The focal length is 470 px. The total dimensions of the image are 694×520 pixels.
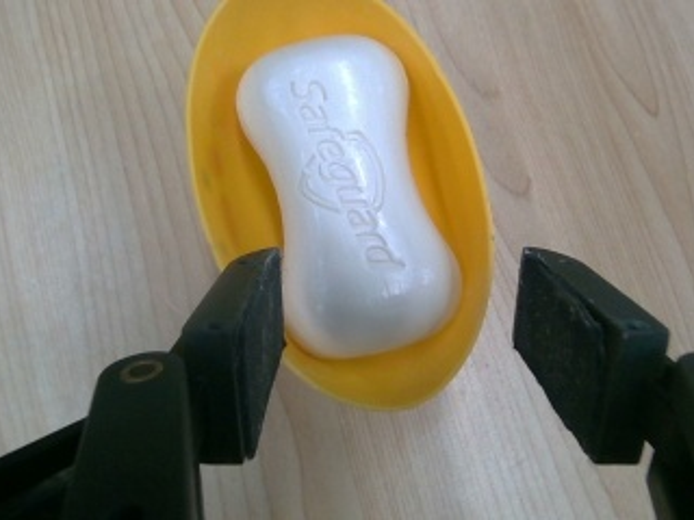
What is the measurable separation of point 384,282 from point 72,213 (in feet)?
0.440

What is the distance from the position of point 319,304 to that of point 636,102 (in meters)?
0.159

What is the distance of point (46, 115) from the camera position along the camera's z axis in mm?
193

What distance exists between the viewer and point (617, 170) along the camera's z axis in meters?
0.182

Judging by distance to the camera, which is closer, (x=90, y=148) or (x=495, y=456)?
(x=495, y=456)

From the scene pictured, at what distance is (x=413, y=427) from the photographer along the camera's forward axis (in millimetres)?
168

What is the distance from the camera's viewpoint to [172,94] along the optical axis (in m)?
0.193

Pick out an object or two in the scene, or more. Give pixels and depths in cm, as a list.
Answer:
- yellow oval dish (220, 204): 13.7 cm

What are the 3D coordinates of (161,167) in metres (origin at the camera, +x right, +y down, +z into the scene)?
(-0.073, -0.036, 0.188)

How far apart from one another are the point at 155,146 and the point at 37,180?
1.87 inches

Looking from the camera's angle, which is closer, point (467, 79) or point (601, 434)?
point (601, 434)

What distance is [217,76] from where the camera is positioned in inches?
5.64

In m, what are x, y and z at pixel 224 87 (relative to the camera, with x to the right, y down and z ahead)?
(-0.037, -0.052, 0.144)

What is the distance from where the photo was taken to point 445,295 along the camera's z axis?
126mm

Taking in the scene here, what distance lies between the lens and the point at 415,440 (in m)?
0.167

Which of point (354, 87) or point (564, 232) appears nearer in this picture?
point (354, 87)

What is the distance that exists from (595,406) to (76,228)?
0.185 meters

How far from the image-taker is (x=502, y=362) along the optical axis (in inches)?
6.73
